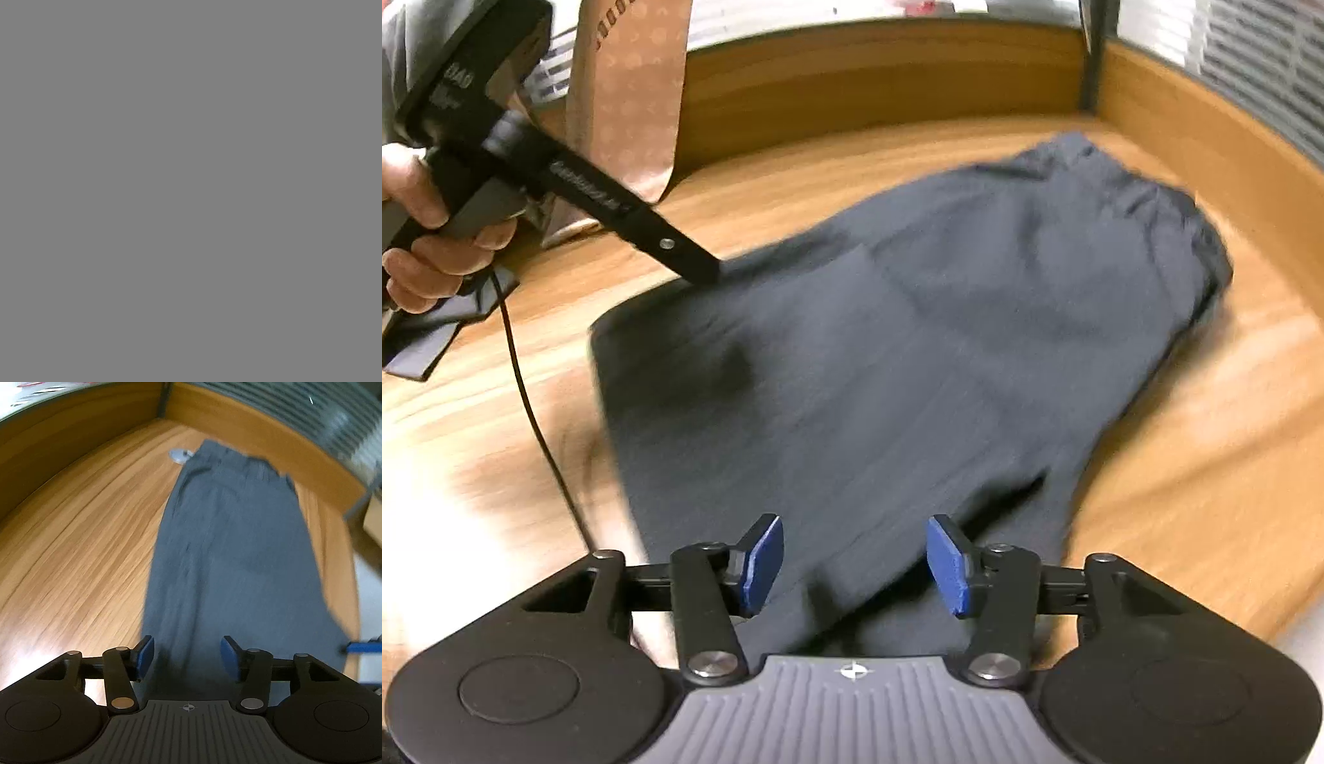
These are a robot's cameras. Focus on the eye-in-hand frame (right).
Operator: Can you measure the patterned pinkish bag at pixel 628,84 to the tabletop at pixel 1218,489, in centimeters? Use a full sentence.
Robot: The 3D distance between the patterned pinkish bag at pixel 628,84 and the tabletop at pixel 1218,489 comes to 56.6 cm.
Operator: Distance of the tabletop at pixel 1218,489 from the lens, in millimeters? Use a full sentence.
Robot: In this image, the depth of the tabletop at pixel 1218,489 is roughly 203 mm.
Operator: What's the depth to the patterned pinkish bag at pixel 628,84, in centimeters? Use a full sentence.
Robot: The patterned pinkish bag at pixel 628,84 appears at a camera distance of 35.9 cm.
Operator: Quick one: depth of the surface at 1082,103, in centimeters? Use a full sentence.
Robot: The surface at 1082,103 lies at roughly 49.5 cm from the camera.
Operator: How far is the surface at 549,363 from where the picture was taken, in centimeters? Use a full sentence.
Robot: Along the camera's viewing axis, the surface at 549,363 is 30.1 cm out.
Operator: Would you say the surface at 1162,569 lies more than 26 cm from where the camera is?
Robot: No
